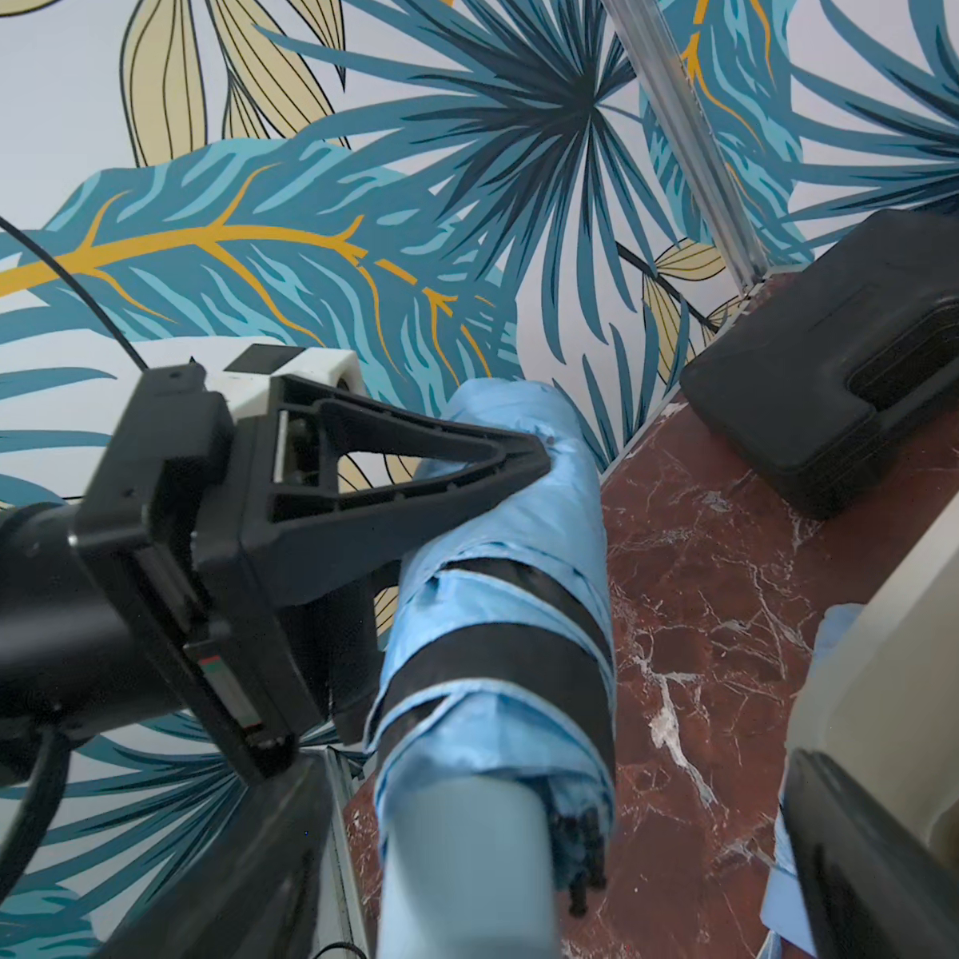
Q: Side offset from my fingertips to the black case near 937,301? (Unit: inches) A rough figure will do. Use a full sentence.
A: The off-center distance of the black case near 937,301 from the gripper centerline is 10 in to the right.
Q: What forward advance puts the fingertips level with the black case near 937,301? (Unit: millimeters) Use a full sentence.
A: Along the tool axis, the black case near 937,301 sits beyond the tool tip by 321 mm.
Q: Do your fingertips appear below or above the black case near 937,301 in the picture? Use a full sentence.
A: The fingertips appear below the black case near 937,301 in the picture.
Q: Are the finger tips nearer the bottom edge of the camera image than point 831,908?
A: No.
